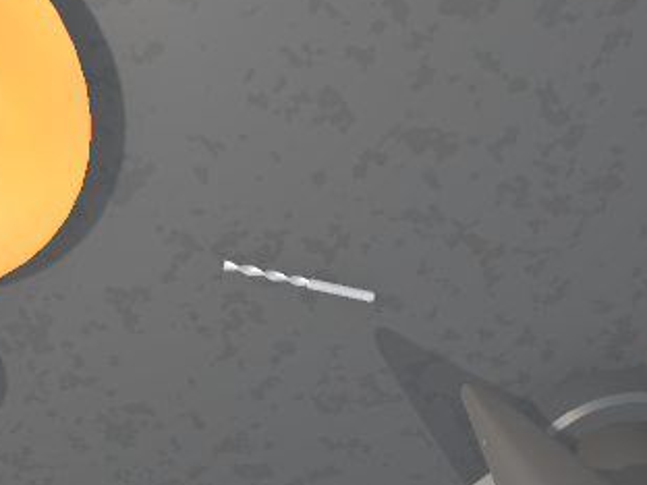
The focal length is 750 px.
The forward distance from the fingertips along the gripper's pointing direction to the drill bit is 0.156 metres.
Measured along the approach axis, the fingertips are short of point (330, 150) by 0.160 metres.
To line up with the drill bit, the gripper must shift right.
Point (330, 150) is positioned to the gripper's right.
